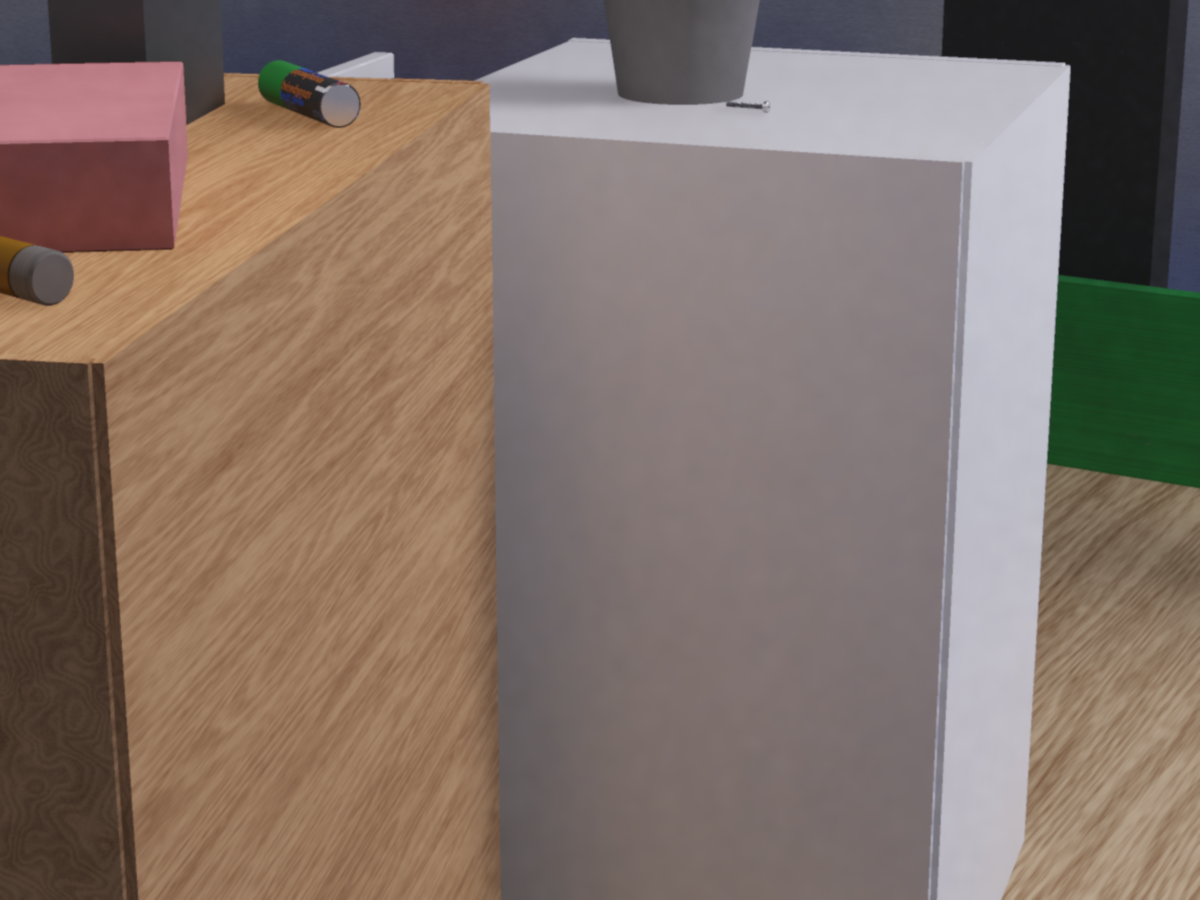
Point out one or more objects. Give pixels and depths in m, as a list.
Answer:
- battery (309, 94): 0.978 m

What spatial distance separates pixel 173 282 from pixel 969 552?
546mm

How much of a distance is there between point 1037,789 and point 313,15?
3436mm

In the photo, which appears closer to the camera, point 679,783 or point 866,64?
point 679,783

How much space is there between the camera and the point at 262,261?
77.8 cm

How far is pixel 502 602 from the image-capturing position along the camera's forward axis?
1214mm

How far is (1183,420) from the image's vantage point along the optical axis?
6.875ft

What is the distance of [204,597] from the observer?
0.741 metres

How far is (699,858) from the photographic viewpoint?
1.220 m

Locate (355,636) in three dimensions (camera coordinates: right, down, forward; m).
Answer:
(-0.091, 0.070, 0.913)

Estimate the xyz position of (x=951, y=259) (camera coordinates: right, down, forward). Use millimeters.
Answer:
(157, -85, 1088)

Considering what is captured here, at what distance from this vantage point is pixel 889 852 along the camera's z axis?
46.63 inches

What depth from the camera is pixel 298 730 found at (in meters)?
0.847

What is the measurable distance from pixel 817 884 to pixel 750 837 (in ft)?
0.131

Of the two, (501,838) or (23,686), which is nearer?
(23,686)

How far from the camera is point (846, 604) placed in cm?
115.4

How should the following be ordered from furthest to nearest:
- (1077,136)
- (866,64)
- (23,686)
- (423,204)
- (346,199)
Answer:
1. (1077,136)
2. (866,64)
3. (423,204)
4. (346,199)
5. (23,686)

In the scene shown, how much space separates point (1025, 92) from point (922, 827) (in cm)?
37.8
